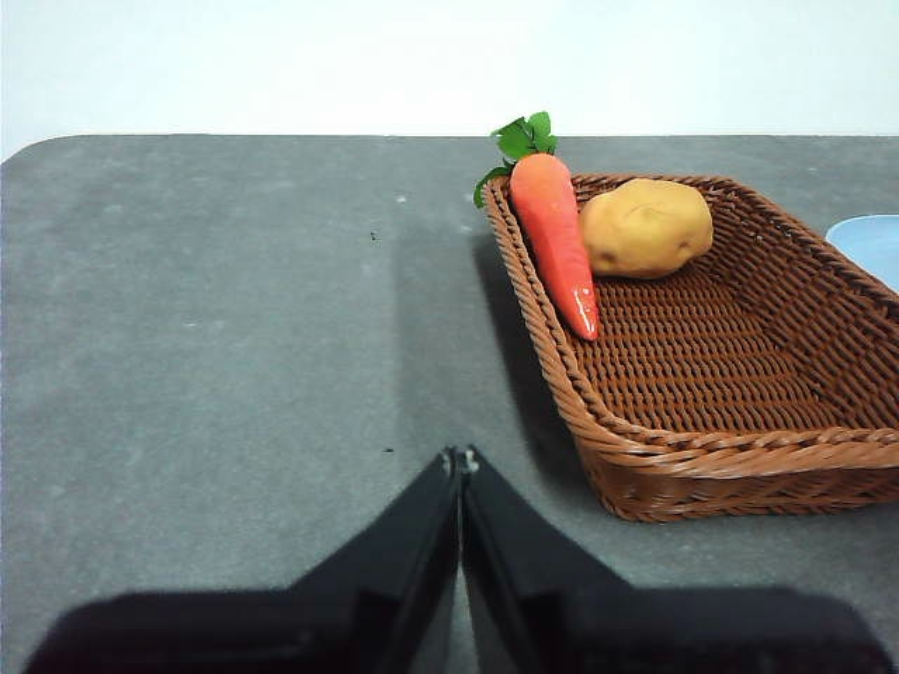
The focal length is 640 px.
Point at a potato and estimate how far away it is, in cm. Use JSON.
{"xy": [646, 226], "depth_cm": 40.1}
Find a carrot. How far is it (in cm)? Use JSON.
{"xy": [551, 232], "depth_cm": 39.1}
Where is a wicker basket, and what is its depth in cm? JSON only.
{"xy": [660, 455], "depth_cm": 21.8}
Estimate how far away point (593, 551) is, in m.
0.260
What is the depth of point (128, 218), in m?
0.502
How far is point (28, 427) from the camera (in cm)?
30.0
